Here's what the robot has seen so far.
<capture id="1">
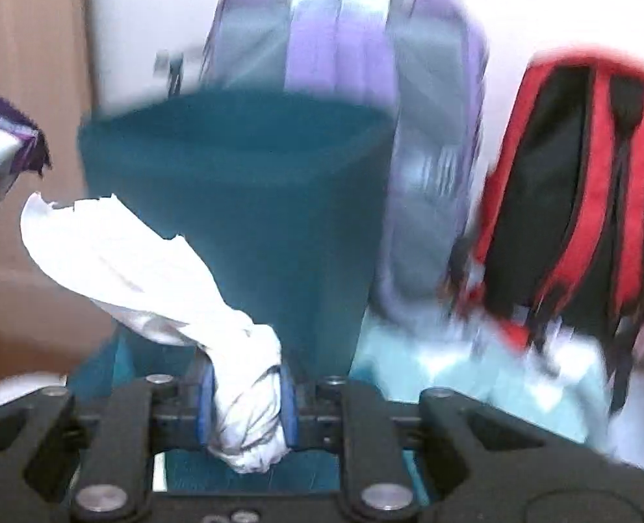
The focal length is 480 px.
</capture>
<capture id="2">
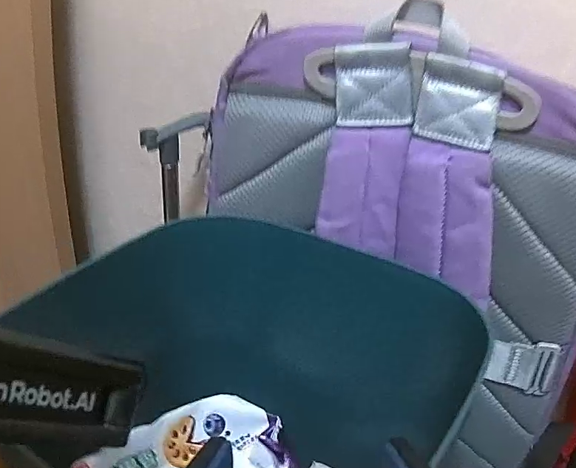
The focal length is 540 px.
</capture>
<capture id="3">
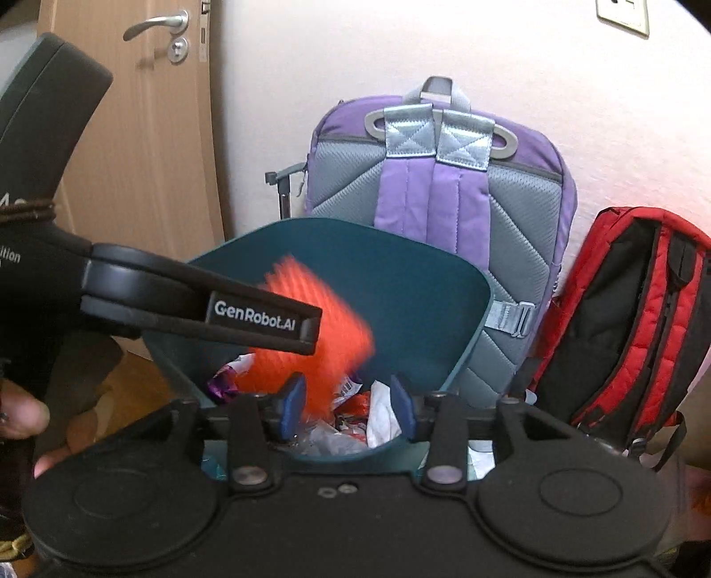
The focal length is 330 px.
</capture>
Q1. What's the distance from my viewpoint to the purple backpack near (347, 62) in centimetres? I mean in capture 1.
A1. 44.5 cm.

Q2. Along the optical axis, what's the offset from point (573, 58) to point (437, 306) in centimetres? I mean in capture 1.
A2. 13.1 cm.

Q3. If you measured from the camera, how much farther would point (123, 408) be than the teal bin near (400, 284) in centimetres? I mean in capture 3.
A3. 52.6 cm.

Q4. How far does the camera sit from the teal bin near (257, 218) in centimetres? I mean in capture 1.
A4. 27.1 cm.

